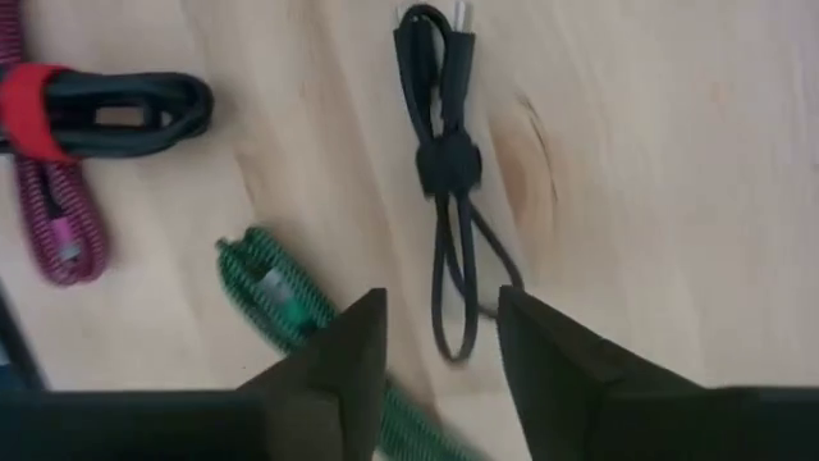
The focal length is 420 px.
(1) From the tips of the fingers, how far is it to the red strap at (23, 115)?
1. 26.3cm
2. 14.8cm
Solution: 2. 14.8cm
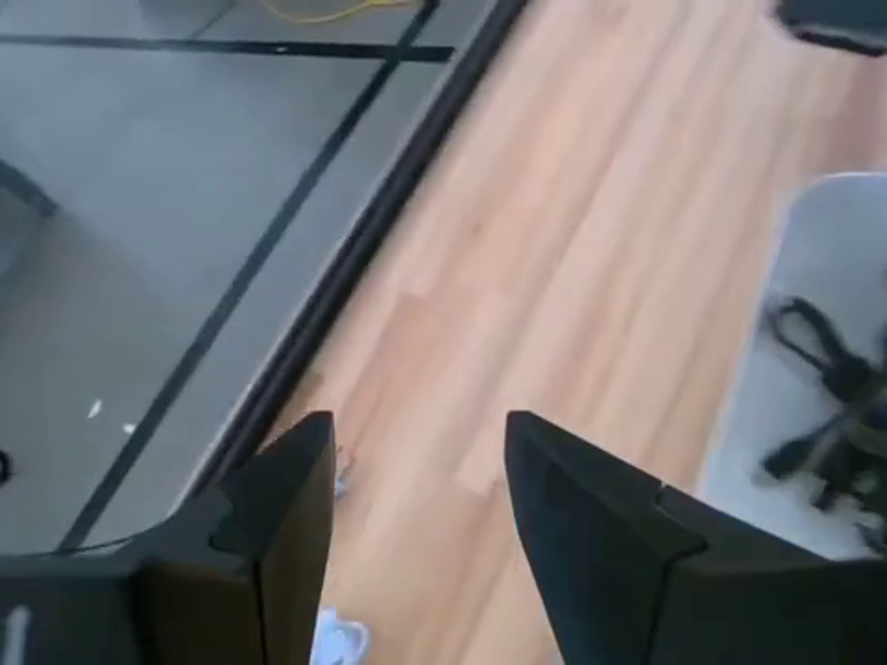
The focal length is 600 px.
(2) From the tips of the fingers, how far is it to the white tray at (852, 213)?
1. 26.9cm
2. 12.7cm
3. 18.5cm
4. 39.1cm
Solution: 1. 26.9cm
